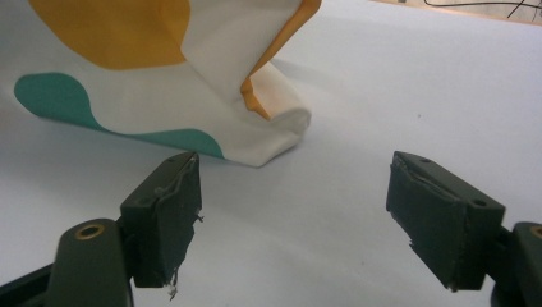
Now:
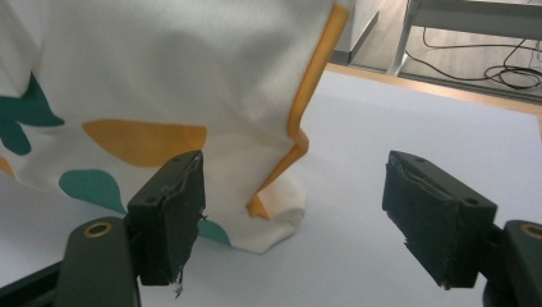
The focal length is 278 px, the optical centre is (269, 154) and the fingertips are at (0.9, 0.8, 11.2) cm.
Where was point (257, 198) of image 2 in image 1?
[251, 85]
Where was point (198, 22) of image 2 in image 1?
out of view
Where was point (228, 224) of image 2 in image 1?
[219, 133]
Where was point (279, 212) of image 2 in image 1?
[280, 112]
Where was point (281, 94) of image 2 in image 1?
out of view
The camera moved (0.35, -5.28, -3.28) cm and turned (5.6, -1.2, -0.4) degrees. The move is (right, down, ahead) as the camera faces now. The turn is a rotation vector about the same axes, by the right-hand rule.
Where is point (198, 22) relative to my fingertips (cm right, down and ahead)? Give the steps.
Same point in image 1: out of view, so can't triangulate
Estimated depth ≈ 11.9 cm
Right of the camera = (x − centre x) × depth ÷ focal length = (198 − 269) × 11.9 ÷ 278 = -3.0 cm
Down from the camera = (y − centre y) × depth ÷ focal length = (22 − 154) × 11.9 ÷ 278 = -5.7 cm
Offset = (right, down, depth) − fingertips = (-3.0, -5.7, 11.9) − (0.9, 0.8, 11.2) = (-3.9, -6.5, 0.7) cm
If I closed now, would that point be between the fingertips? no
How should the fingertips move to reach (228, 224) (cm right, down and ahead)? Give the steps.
Same point in image 1: (219, 133)
Lens distortion: small
Corrected for the turn = (219, 133) rotated by (-5.6, 1.2, 0.4) degrees = (225, 160)
Parallax in y = 160 − 224 = -64 px
Pixels from centre = 160 − 154 = 6 px
Depth = (focal length × move down − pixels from centre × move ahead) ÷ parallax = (278 × (-5.28) − 6 × (-3.28)) ÷ (-64) = (-1467.84 − (-19.68)) ÷ (-64) = -1448.16 ÷ (-64) = 22.6 cm
Right of the camera = (x − centre x) × depth ÷ focal length = (228 − 269) × 22.6 ÷ 278 = -3.3 cm
Down from the camera = (y − centre y) × depth ÷ focal length = (224 − 154) × 22.6 ÷ 278 = 5.7 cm
Offset = (right, down, depth) − fingertips = (-3.3, 5.7, 22.6) − (0.9, 0.8, 11.2) = (-4.2, 4.9, 11.4) cm
If I closed now, would that point be between the fingertips? no
